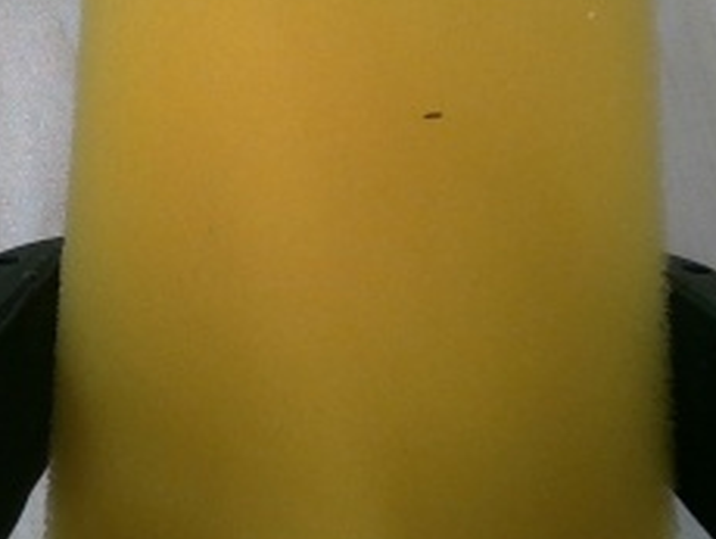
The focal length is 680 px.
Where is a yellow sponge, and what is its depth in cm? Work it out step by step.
Position in the image: (359, 372)
Opposite edges: (66, 250), (658, 250)
Size in the image = 658 - 66 = 592 px
True size ≈ 6.0 cm
Depth = focal length * true size / size in the image = 680 * 6.0 / 592 = 6.9 cm
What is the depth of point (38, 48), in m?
0.117
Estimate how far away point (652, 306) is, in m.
0.068
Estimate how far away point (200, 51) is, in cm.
6.8
